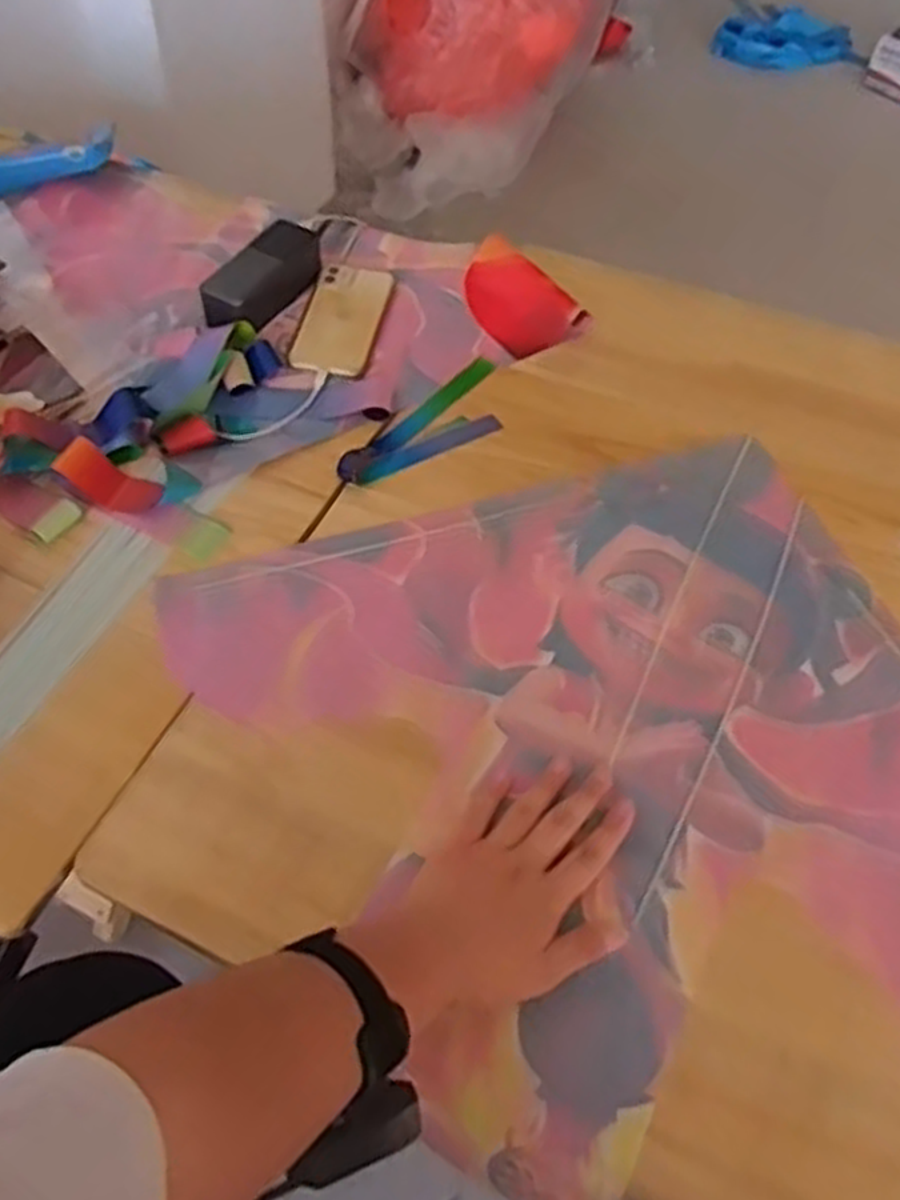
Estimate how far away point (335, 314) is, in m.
0.978
